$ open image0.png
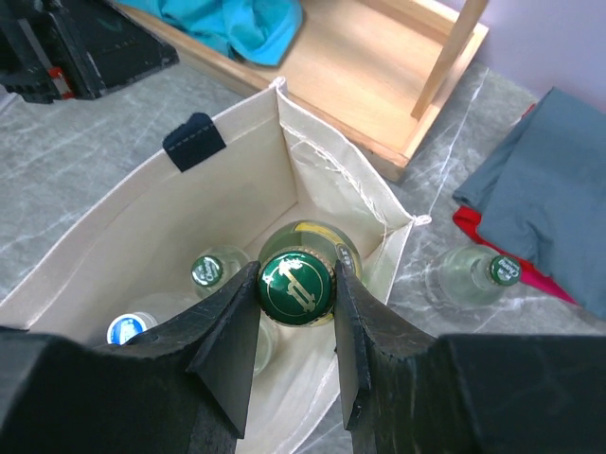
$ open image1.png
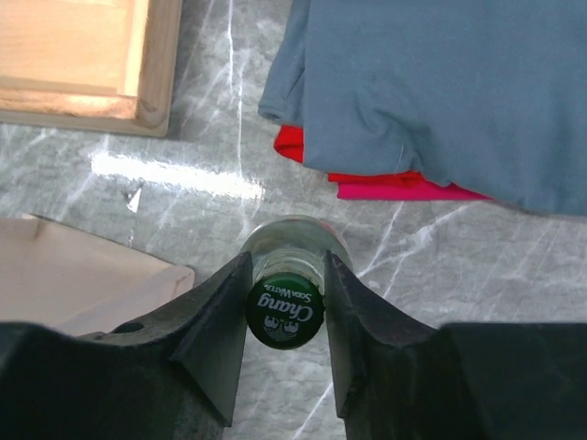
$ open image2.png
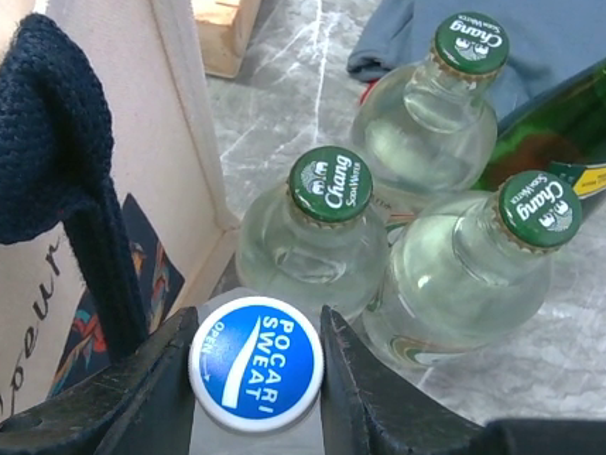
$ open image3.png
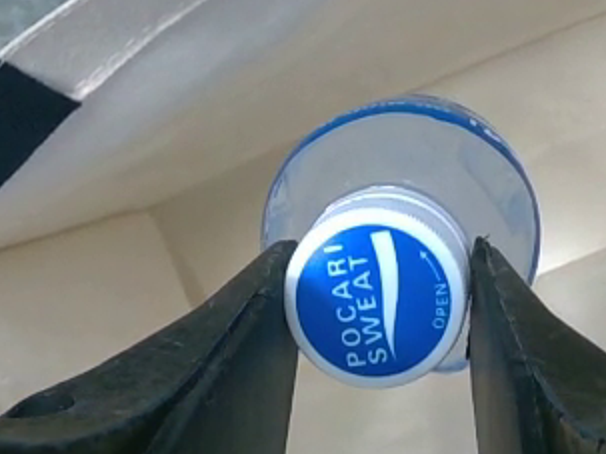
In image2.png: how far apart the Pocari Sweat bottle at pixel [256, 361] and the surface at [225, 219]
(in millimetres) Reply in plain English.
About 217 mm.
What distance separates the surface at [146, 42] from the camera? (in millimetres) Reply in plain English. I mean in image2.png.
About 161 mm.
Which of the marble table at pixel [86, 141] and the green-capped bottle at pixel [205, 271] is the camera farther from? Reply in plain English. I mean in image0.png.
The marble table is further away.
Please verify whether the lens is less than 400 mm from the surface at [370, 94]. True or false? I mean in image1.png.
True.
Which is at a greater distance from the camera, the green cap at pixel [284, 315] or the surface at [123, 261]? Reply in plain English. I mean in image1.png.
My answer is the surface at [123, 261].
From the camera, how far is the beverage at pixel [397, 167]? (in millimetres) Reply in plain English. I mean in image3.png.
Around 168 mm.
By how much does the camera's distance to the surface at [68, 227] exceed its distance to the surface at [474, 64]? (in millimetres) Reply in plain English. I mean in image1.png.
About 76 mm.
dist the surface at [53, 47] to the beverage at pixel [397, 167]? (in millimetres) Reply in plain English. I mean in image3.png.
Roughly 97 mm in a straight line.
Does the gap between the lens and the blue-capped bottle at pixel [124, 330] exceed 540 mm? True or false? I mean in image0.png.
False.
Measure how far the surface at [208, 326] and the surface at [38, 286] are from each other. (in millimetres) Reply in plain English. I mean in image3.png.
Roughly 223 mm.
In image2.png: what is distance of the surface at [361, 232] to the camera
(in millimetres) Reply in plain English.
The camera is 200 mm from the surface at [361, 232].
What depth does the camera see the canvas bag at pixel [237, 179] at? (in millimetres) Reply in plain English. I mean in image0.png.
Depth: 334 mm.
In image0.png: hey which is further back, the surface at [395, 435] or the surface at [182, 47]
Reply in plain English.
The surface at [182, 47] is farther.
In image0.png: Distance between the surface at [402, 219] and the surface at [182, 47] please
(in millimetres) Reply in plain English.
approx 422 mm
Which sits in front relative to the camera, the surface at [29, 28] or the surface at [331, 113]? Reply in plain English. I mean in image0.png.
Going with the surface at [29, 28].
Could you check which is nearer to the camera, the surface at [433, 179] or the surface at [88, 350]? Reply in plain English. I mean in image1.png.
The closer one is the surface at [88, 350].
